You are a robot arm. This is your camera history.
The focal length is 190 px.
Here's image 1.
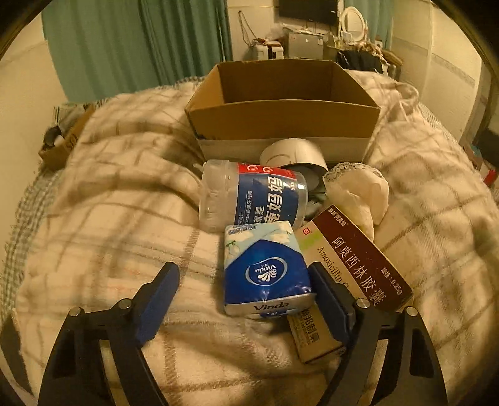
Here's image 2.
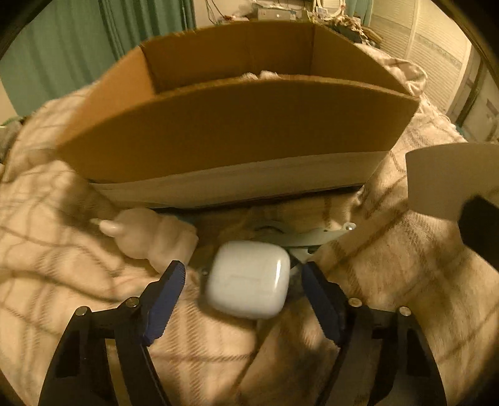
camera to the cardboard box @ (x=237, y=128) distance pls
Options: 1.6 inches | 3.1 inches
3.1 inches

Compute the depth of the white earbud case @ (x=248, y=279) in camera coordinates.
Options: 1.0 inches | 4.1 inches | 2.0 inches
4.1 inches

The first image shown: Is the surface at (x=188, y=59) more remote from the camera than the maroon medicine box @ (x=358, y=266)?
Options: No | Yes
Yes

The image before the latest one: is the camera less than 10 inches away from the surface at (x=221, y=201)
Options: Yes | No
Yes

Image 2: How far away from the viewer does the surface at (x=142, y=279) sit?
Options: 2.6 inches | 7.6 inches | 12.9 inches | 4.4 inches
4.4 inches

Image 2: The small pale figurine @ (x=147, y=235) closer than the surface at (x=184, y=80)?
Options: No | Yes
Yes

